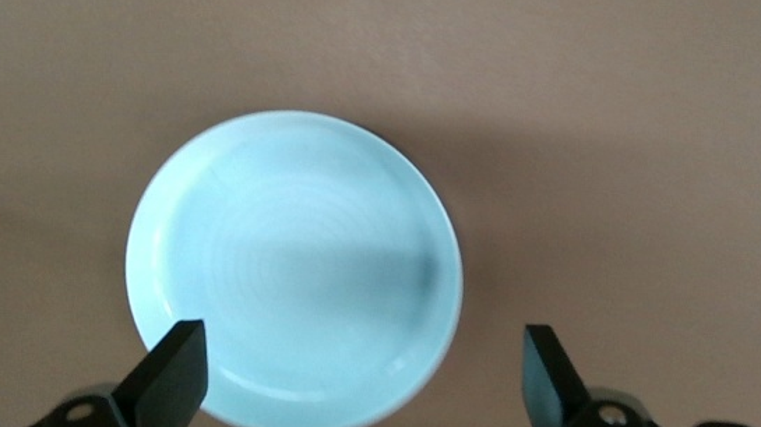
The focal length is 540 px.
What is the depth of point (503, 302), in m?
0.310
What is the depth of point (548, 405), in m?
0.121
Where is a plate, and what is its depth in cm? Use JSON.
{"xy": [288, 230], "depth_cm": 30.6}
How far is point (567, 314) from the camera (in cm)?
30.9
